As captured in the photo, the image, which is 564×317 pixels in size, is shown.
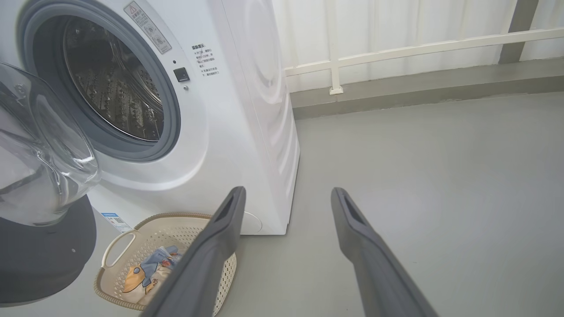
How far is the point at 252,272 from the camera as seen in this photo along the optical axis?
0.564 m

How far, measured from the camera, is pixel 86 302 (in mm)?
597

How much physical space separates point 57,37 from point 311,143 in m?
0.847

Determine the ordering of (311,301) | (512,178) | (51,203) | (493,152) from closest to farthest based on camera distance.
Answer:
(51,203) → (311,301) → (512,178) → (493,152)

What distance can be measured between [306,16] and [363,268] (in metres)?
1.320

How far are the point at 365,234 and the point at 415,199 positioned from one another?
26.14 inches

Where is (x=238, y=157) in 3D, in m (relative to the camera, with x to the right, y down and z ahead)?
(-0.087, -0.037, 0.447)

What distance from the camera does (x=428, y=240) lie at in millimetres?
526

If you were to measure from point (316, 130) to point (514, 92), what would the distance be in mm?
933

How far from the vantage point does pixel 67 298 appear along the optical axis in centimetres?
62.1

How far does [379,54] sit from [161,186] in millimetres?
1170

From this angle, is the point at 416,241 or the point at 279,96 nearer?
the point at 416,241

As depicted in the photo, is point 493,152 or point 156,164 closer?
point 156,164

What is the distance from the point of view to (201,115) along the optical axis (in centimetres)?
41.6

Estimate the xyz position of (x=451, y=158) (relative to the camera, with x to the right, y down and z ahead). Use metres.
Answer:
(0.584, -0.059, 0.725)

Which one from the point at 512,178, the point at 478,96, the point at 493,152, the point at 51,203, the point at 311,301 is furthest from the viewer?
the point at 478,96

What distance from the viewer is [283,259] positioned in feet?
1.881

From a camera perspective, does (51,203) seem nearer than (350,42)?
Yes

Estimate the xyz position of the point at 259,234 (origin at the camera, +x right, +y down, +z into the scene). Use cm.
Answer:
(-6.1, 16.7, 61.8)

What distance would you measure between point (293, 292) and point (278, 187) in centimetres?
25.1

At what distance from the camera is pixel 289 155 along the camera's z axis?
2.357 ft

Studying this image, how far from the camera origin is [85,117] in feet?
1.722

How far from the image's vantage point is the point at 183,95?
40.1cm
